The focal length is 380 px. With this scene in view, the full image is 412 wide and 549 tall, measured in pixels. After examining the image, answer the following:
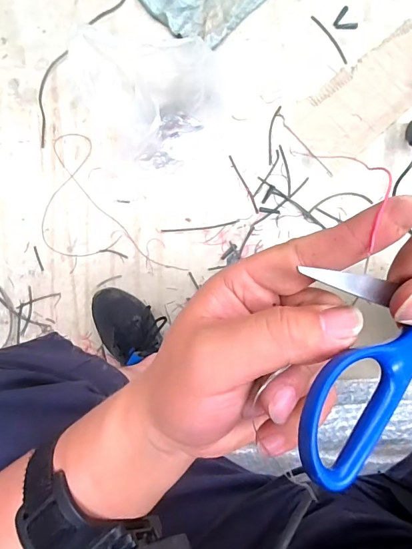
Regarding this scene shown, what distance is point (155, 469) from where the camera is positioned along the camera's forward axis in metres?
0.184

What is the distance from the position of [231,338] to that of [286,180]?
62.4 cm

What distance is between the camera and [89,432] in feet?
0.620

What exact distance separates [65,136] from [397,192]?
25.21 inches

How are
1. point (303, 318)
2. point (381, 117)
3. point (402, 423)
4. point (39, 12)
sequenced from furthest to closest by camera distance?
1. point (39, 12)
2. point (381, 117)
3. point (402, 423)
4. point (303, 318)

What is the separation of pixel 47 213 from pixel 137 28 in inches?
15.84

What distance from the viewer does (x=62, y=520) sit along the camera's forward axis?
0.179 metres

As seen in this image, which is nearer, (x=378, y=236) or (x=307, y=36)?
(x=378, y=236)

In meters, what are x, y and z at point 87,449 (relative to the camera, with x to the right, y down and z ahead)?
(-0.058, 0.086, 0.186)

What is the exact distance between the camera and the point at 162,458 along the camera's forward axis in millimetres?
182

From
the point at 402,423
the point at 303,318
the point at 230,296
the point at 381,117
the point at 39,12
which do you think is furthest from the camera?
the point at 39,12

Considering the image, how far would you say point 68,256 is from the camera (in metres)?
0.752

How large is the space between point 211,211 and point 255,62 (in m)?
0.295

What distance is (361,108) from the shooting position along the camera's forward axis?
27.72 inches

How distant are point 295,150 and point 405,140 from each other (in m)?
0.199

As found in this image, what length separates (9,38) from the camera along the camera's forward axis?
2.544 feet

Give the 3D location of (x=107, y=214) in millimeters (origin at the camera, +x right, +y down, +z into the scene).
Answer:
(-194, -118, 741)

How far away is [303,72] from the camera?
72.0cm

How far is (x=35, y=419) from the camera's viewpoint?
0.267 m

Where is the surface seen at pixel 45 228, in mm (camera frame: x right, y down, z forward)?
(-322, -91, 758)

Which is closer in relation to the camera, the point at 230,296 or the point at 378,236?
the point at 378,236

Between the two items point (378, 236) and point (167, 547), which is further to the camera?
point (167, 547)

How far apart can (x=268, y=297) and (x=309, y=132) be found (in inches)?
25.03
